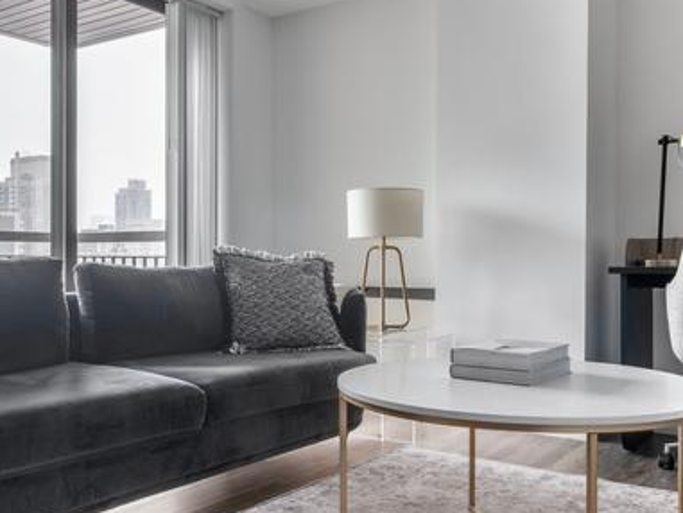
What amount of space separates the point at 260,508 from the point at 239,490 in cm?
26

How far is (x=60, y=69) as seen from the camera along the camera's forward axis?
3926 mm

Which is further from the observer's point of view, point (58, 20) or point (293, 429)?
point (58, 20)

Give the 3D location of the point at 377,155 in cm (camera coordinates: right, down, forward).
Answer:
(22, -62, 458)

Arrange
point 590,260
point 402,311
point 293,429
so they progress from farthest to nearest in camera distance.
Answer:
point 402,311
point 590,260
point 293,429

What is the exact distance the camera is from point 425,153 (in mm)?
4368

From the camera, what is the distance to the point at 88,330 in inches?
106

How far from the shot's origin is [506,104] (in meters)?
3.61

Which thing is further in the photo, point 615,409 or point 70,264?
point 70,264

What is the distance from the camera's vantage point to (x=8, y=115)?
377 cm

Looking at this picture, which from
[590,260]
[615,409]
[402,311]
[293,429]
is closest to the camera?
[615,409]

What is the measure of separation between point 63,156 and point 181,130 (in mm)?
840

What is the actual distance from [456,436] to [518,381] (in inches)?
62.1

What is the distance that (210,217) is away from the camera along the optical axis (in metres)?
4.60

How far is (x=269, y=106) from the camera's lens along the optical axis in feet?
16.6

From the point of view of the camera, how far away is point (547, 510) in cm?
226

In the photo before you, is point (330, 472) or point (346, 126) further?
point (346, 126)

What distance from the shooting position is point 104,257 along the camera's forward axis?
430 centimetres

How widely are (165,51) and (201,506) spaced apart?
10.0 ft

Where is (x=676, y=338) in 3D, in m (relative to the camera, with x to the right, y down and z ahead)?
(1.24, 0.30, 2.74)

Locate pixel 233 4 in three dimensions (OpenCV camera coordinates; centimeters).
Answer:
(-67, -158, 473)

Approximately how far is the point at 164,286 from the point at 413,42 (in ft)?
7.64

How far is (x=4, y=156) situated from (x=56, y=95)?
1.40 feet
